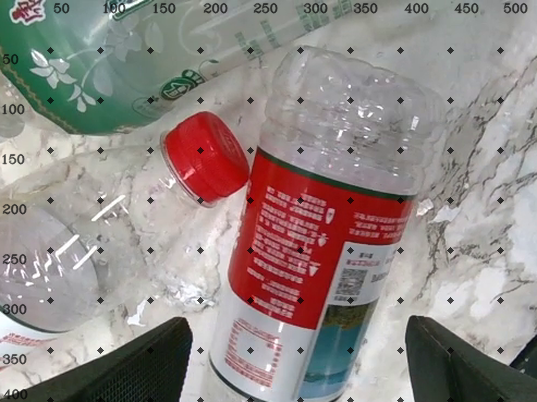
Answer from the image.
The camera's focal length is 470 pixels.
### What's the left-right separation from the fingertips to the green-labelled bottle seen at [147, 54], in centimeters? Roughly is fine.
left 4 cm

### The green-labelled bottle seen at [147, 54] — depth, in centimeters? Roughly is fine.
14 cm

